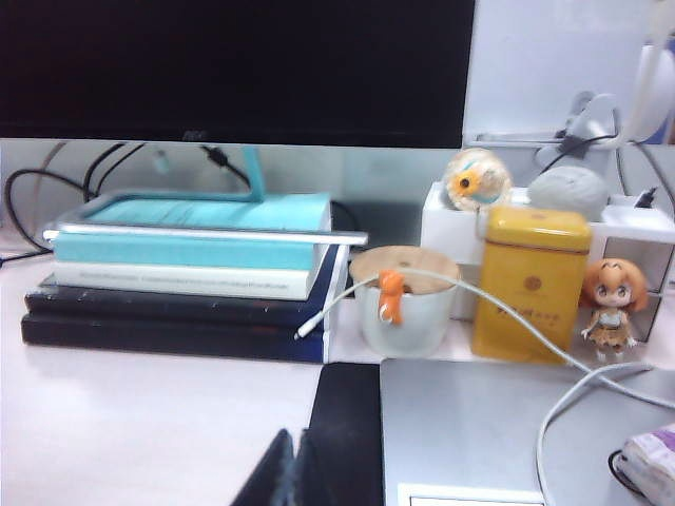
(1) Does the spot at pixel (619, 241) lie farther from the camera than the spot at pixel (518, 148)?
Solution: no
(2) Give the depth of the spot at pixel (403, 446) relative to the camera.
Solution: 0.318 m
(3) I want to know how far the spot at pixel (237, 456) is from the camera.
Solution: 0.339 m
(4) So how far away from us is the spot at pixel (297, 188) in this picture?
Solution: 0.674 m
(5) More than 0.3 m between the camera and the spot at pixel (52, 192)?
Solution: yes
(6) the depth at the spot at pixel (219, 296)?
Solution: 0.457 m
